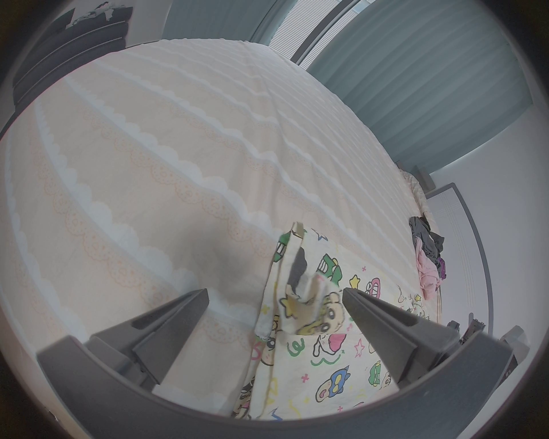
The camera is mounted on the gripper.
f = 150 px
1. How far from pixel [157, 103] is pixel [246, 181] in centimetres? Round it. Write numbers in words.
Sixteen centimetres
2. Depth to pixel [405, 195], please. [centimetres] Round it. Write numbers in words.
Seventy-two centimetres
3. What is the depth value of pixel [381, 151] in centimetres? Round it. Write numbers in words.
Seventy-seven centimetres
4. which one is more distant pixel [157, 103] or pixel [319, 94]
Pixel [319, 94]
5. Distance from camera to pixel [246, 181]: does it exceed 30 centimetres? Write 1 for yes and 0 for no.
0
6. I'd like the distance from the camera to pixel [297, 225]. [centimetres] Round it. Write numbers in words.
Sixteen centimetres
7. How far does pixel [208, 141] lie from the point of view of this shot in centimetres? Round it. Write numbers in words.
Fifteen centimetres
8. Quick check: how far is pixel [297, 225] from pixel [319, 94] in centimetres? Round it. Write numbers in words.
Sixty-nine centimetres
